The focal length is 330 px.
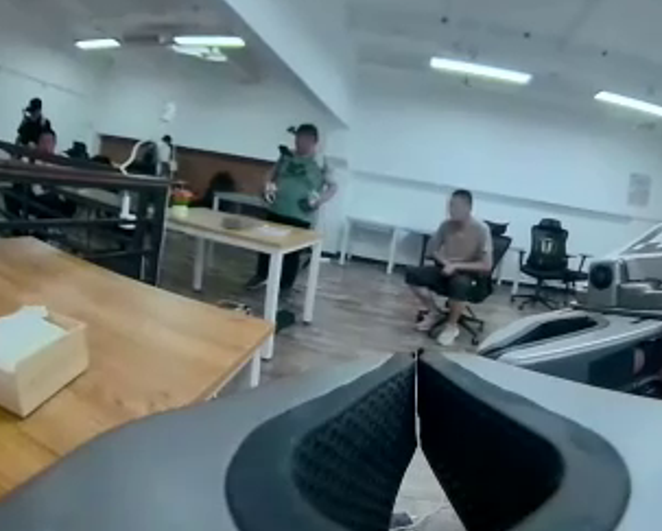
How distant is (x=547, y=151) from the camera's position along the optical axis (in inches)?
170.65

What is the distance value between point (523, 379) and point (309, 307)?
2891 mm

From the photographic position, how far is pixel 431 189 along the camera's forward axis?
4.96 meters

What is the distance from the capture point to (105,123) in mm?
6179

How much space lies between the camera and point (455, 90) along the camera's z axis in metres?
4.52

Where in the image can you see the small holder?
(25, 355)

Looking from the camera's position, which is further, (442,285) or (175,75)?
(175,75)

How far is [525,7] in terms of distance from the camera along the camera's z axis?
2.50 metres

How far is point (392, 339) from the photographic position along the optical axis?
2.85 metres

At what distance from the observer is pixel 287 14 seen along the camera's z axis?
246.5 centimetres

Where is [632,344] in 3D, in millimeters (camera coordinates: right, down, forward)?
(153, 51, 133)

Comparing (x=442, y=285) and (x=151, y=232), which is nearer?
(x=151, y=232)

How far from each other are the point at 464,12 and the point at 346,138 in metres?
2.72

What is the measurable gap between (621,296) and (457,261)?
116.89 inches

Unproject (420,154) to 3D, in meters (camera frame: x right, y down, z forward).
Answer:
(1.392, -1.752, 4.897)

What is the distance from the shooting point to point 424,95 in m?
4.67

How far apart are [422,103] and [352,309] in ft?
11.44

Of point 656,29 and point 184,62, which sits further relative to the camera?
point 184,62
